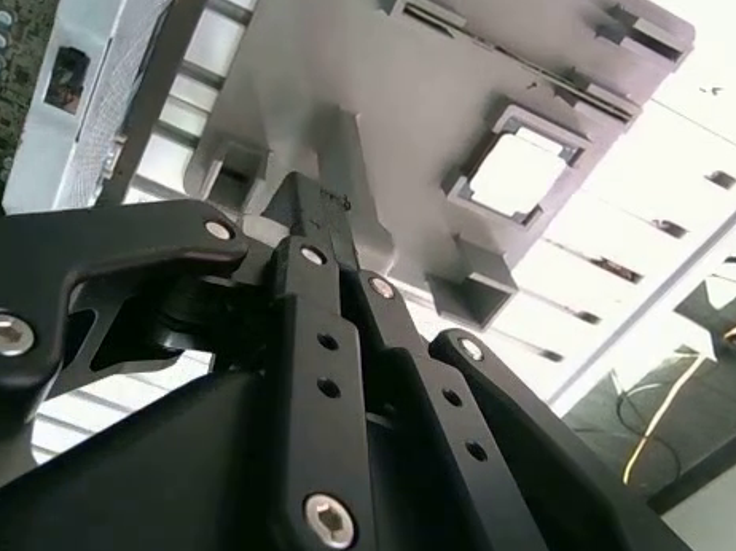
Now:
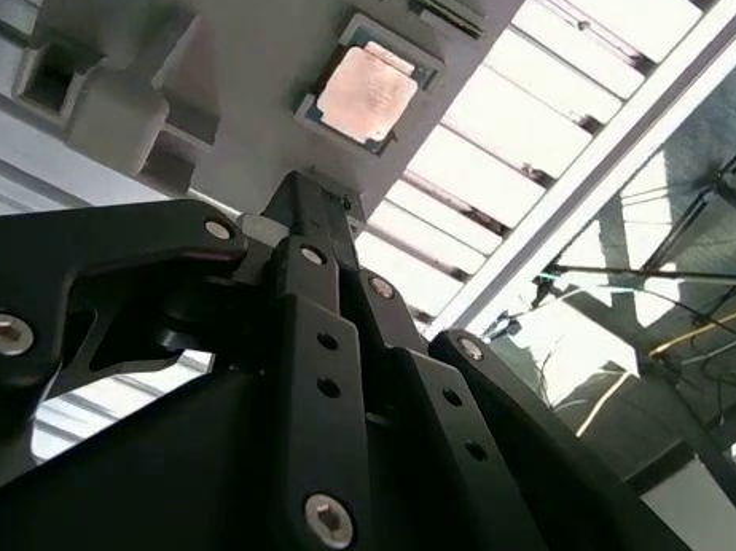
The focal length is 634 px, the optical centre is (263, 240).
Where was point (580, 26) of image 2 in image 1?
[714, 91]
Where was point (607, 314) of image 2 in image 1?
hidden
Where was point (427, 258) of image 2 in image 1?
[559, 305]
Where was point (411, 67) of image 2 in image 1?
[560, 148]
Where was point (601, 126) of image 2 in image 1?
[734, 181]
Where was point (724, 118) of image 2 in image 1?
out of view
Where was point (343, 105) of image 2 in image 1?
[494, 185]
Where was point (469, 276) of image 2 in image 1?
[598, 319]
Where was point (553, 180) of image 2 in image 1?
[683, 231]
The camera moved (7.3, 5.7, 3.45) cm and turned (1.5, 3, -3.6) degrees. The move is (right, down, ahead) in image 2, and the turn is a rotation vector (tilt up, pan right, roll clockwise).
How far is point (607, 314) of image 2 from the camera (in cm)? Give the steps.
Match in image 1: hidden, so can't triangulate
Depth ≈ 139.8 cm
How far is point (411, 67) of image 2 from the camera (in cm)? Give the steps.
Match in image 1: (560, 148)
Lens distortion: small
With the camera's turn undone = (560, 148) rotated by (-1.5, -3, 3.6) degrees = (524, 184)
Shift in y = 184 − 67 = 117 px
Pixels from centre = 184 − 240 = -56 px
Depth = (focal length × move down − pixels from centre × move ahead) / shift = (634 × 5.7 − (-56) × 3.45) / 117 = (3613.8 − (-193.2)) / 117 = 3807 / 117 = 32.5 cm
